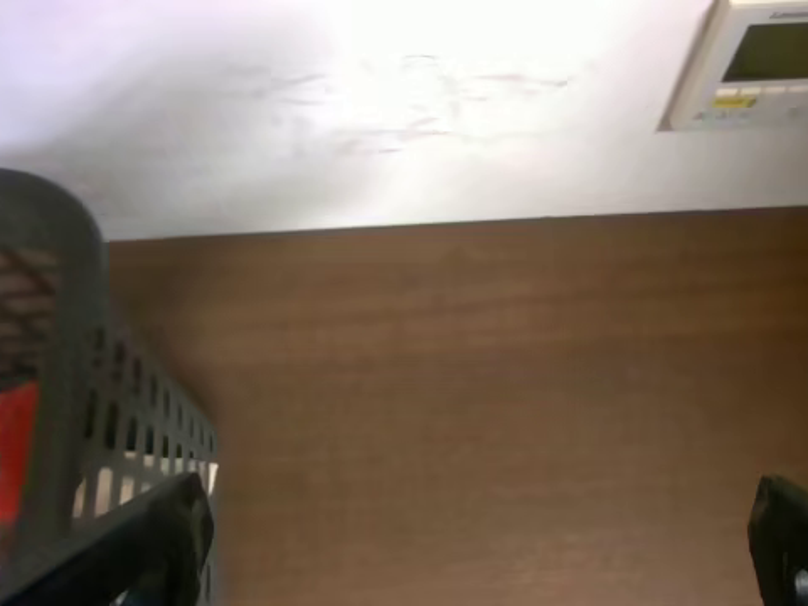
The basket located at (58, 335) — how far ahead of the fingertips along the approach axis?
13.0 cm
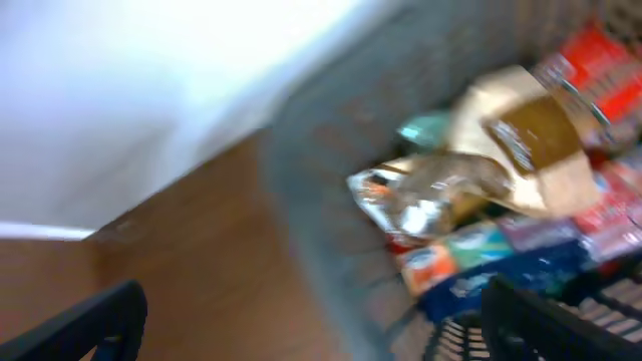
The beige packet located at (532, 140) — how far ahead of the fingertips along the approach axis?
22.8 cm
